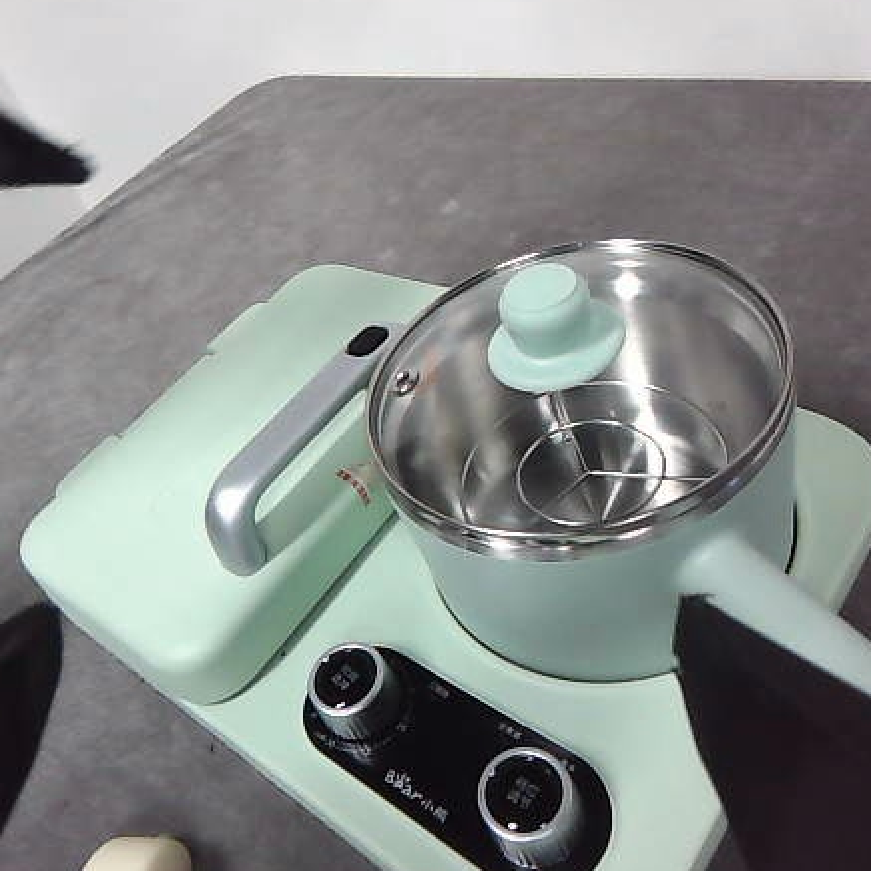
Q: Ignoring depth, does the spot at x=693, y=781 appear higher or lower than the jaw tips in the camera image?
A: Lower.
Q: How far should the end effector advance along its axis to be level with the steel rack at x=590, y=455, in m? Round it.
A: 0.22 metres.
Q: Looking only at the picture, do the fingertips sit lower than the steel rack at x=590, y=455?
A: Yes.
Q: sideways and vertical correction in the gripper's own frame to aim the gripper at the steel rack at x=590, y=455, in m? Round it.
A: 0.09 metres to the right and 0.07 metres down.
